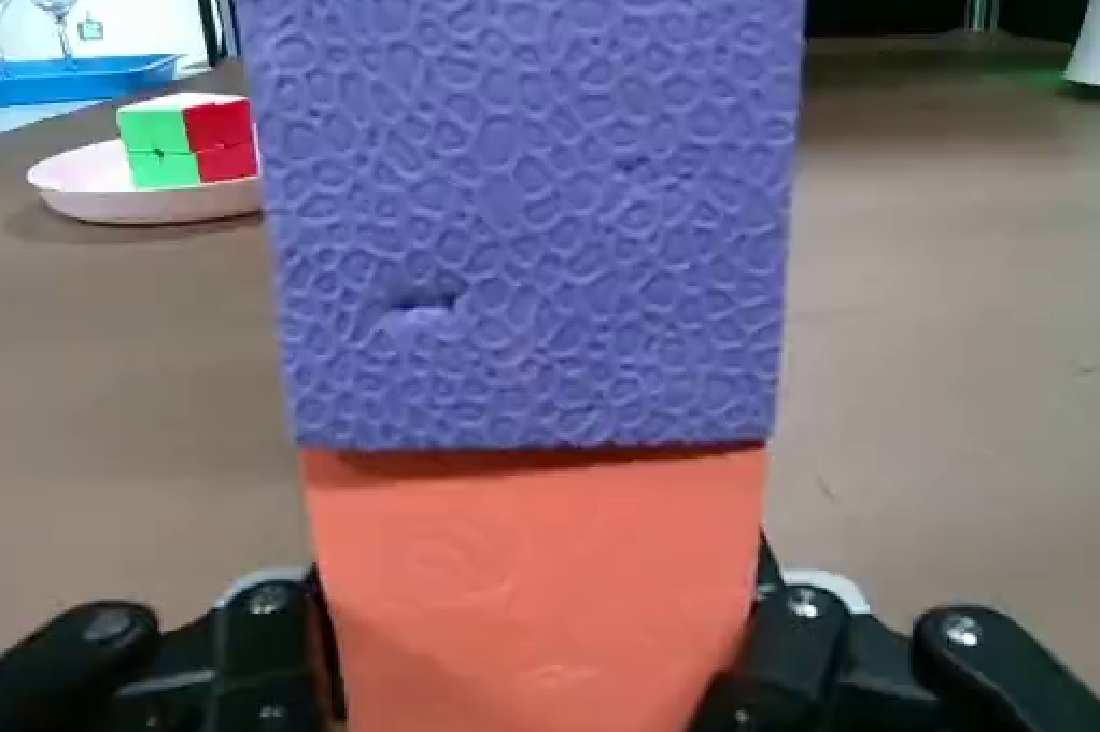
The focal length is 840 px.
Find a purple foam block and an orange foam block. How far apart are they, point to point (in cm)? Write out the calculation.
Purple foam block: pixel (528, 125), depth ≈ 8.3 cm
Orange foam block: pixel (532, 601), depth ≈ 10.1 cm
Difference across the image ≈ 5.5 cm
Depth difference = 10.1 − 8.3 = 1.8 cm
Total distance = √(difference across the image² + depth difference²) = √(5.5² + 1.8²) = 5.8 cm
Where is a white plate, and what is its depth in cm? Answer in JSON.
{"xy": [97, 201], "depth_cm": 42.1}
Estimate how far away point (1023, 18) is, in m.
1.244
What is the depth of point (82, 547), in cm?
18.5
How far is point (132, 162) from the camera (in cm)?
46.1
